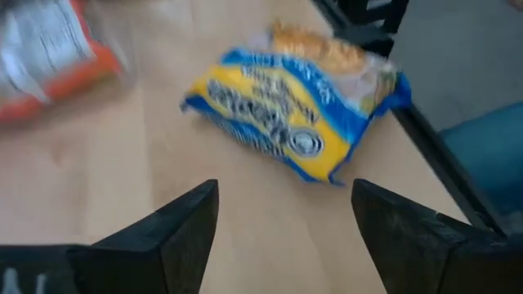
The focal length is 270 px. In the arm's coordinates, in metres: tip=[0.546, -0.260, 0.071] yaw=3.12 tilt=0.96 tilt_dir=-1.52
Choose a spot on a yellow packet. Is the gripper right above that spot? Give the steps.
Yellow packet: pixel (294, 110)
Going straight down, the gripper lands at: (291, 238)
Offset right in the image ≈ 0.007 m
Offset up in the image ≈ 0.069 m
Image right, in the arm's axes = (cos(yaw), sin(yaw)) = (cos(3.12), sin(3.12)) = (-1.000, 0.022)
Image up, in the arm's axes = (-sin(yaw), cos(yaw)) = (-0.022, -1.000)
Move = offset right × image right + offset up × image up = 0.007 × (-1.000, 0.022) + 0.069 × (-0.022, -1.000) = (-0.009, -0.069) m
Target = tip + move = (0.546, -0.260) + (-0.009, -0.069) = (0.537, -0.329) m
Length of the move = √((-0.009)² + (-0.069)²) = 0.070 m
Lined up (within 0.02 m)? 0.070 ≥ 0.02, so no
